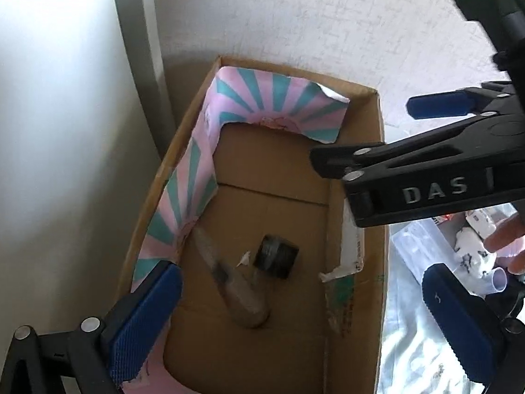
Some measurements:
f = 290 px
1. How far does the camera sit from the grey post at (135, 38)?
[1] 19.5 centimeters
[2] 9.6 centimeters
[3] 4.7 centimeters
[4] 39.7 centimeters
1
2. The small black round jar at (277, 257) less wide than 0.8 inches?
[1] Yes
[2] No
2
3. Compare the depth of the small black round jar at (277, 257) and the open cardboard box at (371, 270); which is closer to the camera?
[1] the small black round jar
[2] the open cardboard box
2
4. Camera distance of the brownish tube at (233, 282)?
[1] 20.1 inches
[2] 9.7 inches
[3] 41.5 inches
2
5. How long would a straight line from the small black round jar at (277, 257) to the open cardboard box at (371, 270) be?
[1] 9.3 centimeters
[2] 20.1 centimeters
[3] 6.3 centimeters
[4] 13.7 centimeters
1
